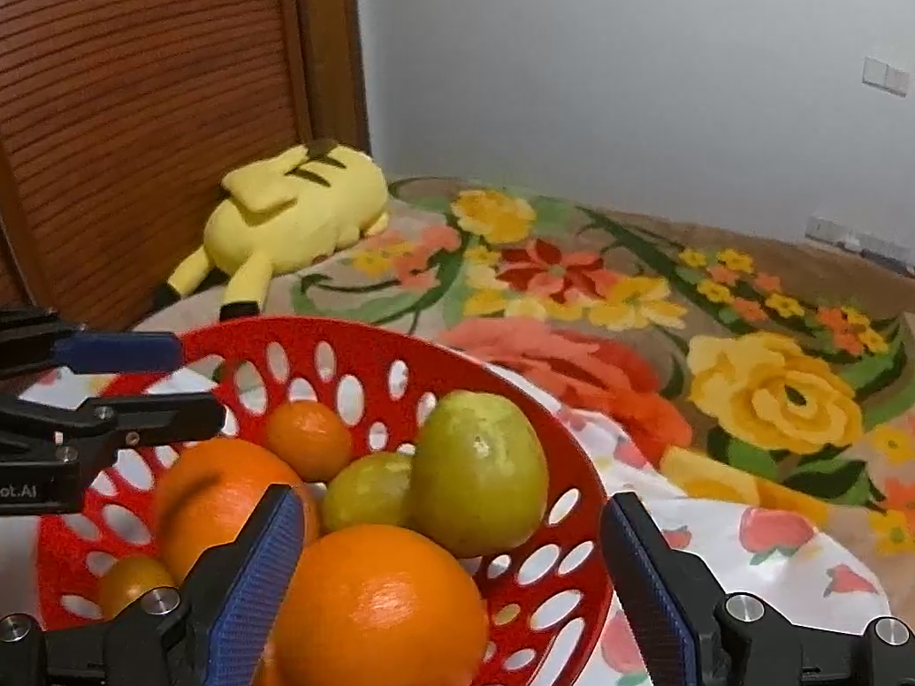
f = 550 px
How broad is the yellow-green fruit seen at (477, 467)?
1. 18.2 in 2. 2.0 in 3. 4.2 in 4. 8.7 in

2. 2.0 in

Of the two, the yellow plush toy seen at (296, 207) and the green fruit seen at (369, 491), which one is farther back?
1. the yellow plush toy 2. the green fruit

1. the yellow plush toy

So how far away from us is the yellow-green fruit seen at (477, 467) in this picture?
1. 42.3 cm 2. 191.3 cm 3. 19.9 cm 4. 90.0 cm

3. 19.9 cm

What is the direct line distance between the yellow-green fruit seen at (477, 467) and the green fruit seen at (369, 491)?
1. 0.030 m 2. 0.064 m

2. 0.064 m

